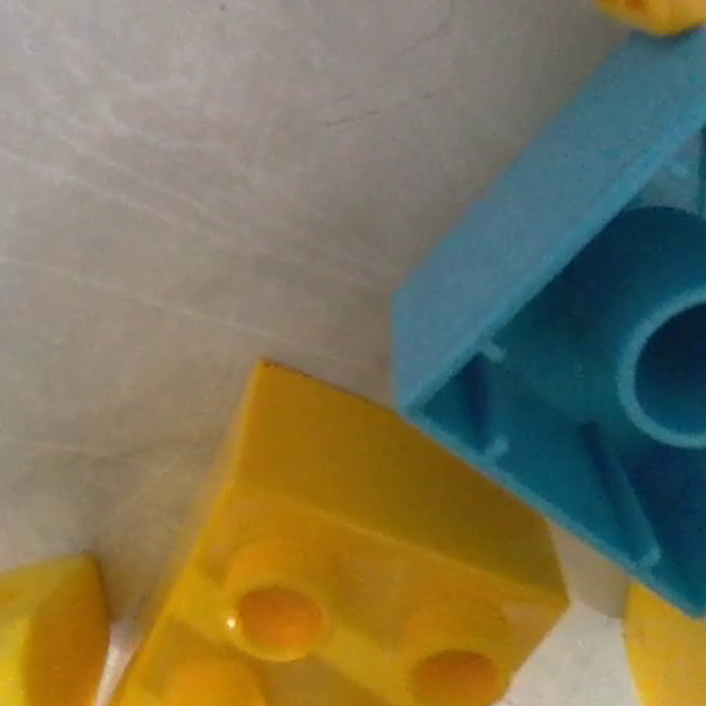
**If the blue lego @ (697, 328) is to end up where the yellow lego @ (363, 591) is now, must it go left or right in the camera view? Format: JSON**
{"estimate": "left"}

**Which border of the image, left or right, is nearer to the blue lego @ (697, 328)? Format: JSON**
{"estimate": "right"}

